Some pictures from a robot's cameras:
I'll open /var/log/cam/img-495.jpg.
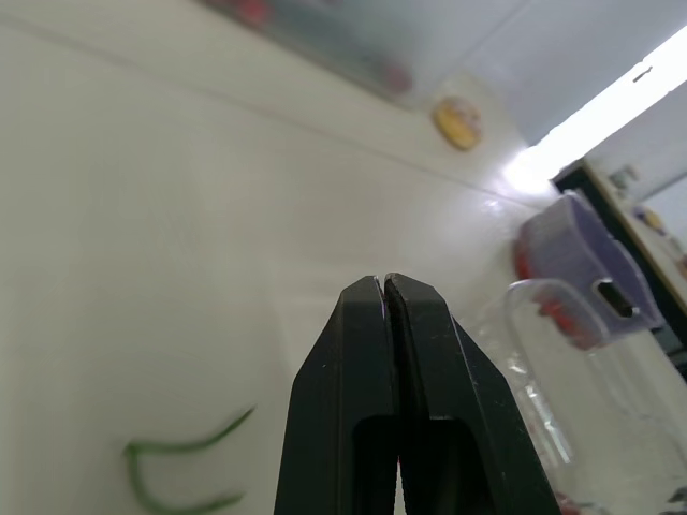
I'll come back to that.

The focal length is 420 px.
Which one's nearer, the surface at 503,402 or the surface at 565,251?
the surface at 503,402
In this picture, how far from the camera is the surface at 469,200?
about 507 mm
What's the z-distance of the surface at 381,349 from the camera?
about 66 mm
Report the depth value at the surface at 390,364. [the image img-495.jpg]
about 65 mm
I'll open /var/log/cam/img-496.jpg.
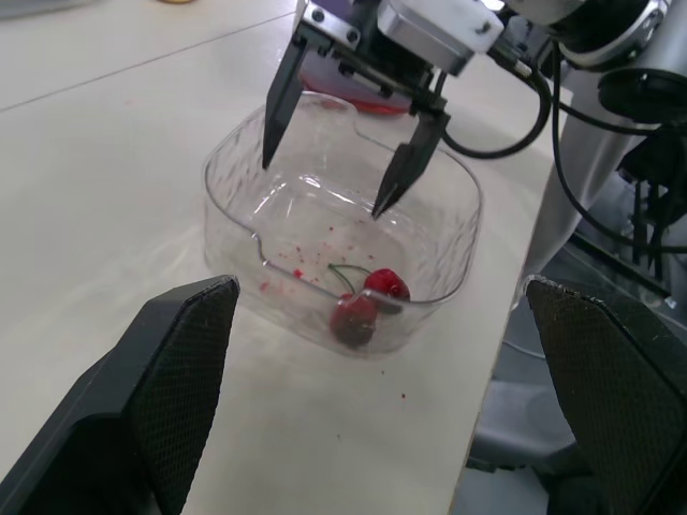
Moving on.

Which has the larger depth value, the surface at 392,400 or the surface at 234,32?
the surface at 234,32
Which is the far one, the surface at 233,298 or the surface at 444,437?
the surface at 444,437
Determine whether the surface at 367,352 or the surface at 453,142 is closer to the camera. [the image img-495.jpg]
the surface at 367,352
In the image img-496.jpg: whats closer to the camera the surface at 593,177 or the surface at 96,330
the surface at 96,330
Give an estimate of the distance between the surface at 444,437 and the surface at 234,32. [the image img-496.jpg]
about 464 mm
